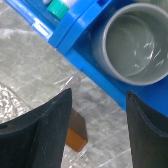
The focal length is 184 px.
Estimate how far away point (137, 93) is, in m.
0.294
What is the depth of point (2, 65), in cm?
26.6
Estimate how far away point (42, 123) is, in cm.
8.1
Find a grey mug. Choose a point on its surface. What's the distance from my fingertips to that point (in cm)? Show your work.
Where the fingertips would meet: pixel (97, 93), depth ≈ 14.9 cm
Grey mug: pixel (136, 44), depth ≈ 29.2 cm
Ahead = object depth − fingertip depth = 29.2 − 14.9 = 14.3 cm
Right of the fingertips ≈ 5.5 cm
Down from the fingertips ≈ -6.1 cm
Distance = √(ahead² + right² + down²) = √(14.3² + 5.5² + (-6.1)²) = 16.5 cm
